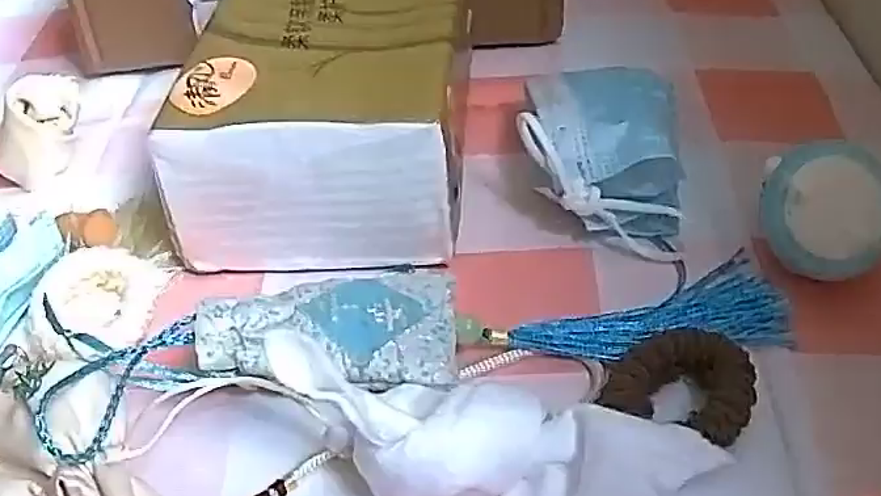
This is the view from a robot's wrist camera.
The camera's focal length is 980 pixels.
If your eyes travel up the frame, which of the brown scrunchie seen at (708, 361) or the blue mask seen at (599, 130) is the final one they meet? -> The blue mask
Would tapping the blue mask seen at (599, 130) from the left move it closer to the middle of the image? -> No
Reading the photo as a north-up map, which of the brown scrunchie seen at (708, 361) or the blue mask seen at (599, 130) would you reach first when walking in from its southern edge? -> The brown scrunchie
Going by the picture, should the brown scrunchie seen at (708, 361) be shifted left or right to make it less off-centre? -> Left
